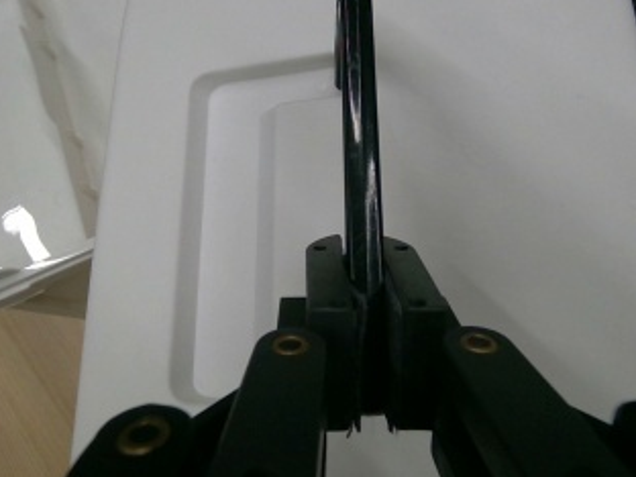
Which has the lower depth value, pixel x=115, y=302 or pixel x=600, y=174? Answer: pixel x=600, y=174
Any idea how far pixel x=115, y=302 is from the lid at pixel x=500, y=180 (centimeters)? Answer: 11.8
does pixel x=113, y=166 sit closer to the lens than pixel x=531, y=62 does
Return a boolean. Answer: False
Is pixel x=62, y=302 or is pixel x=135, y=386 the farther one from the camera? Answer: pixel x=62, y=302
